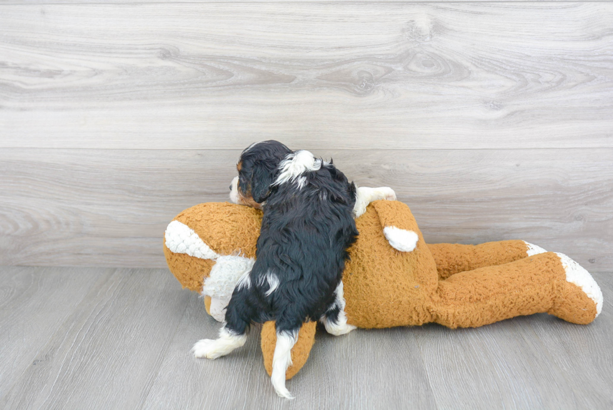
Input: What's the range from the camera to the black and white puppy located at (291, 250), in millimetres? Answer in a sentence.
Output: The black and white puppy located at (291, 250) appears at a camera distance of 746 millimetres.
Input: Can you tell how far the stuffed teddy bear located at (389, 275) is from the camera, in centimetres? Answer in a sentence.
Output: Seen from the camera, the stuffed teddy bear located at (389, 275) lies at a depth of 81.1 centimetres.
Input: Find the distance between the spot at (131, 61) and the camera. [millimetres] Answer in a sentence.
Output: Relative to the camera, the spot at (131, 61) sits at a depth of 937 millimetres.
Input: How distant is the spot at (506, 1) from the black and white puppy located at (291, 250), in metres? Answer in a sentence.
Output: Between the black and white puppy located at (291, 250) and the spot at (506, 1), the distance is 0.497 metres.
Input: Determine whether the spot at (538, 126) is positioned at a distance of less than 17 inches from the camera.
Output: No.
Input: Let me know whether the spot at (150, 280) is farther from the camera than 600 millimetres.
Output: Yes.
